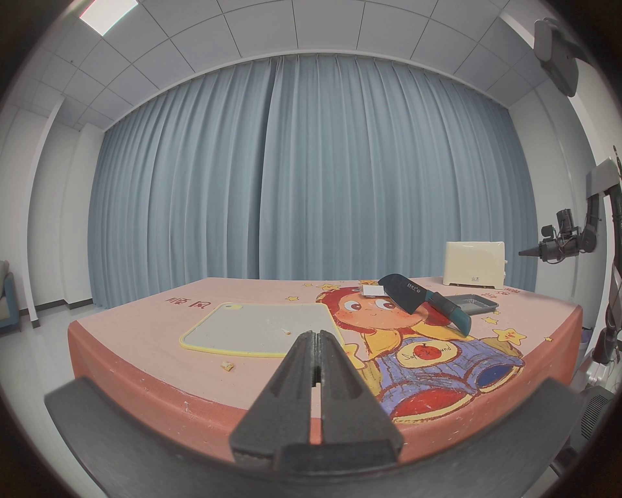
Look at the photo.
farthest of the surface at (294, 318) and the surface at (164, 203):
The surface at (164, 203).
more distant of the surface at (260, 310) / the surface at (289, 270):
The surface at (289, 270).
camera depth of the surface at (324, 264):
45.2 inches.
